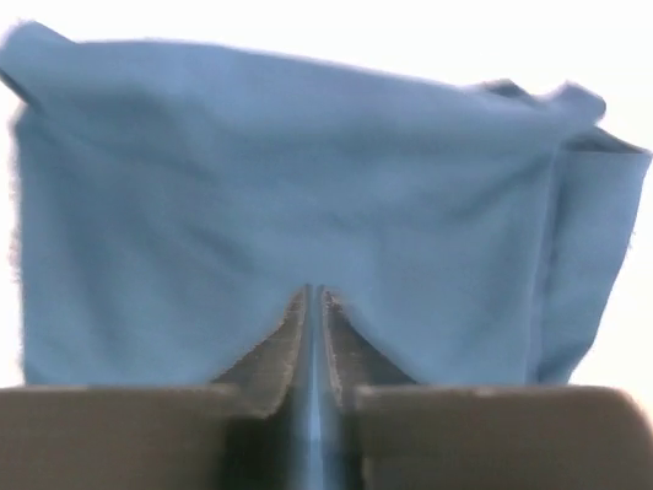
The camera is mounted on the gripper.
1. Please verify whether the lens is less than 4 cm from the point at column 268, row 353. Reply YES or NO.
NO
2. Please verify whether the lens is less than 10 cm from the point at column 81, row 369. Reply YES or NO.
NO
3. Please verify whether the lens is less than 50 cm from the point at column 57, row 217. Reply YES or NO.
YES
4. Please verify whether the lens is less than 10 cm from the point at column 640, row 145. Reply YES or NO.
NO
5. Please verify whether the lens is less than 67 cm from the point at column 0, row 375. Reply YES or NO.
YES
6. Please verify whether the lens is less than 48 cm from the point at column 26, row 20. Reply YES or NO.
YES
